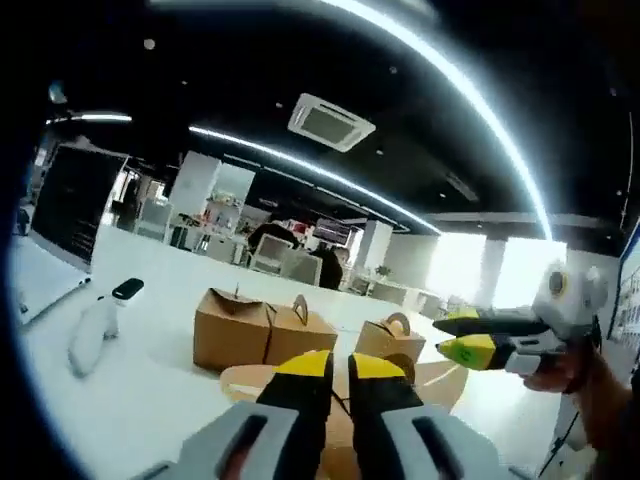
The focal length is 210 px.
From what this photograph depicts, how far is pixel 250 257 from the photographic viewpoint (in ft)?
8.830

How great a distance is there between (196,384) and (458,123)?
268.4 cm

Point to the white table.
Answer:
(130, 399)

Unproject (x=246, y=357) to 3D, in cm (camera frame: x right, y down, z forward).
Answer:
(-11.7, 13.0, 23.8)

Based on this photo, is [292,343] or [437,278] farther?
[437,278]

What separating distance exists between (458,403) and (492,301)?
444.2cm

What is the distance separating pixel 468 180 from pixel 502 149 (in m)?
1.011

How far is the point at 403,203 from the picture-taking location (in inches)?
179.91

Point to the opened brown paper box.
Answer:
(439,387)

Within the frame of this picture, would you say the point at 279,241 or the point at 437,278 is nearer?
the point at 279,241

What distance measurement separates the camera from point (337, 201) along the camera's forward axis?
18.255 ft

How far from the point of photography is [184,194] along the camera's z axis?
3563 millimetres

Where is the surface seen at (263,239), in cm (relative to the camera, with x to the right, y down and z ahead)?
(-92.8, -24.1, 259.4)

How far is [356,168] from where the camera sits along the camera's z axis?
3.626 metres

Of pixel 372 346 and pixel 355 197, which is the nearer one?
pixel 372 346

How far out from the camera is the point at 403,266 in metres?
5.739

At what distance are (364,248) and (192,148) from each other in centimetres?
514.8

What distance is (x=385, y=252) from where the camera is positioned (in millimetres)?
6121

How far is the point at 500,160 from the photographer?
6.142ft
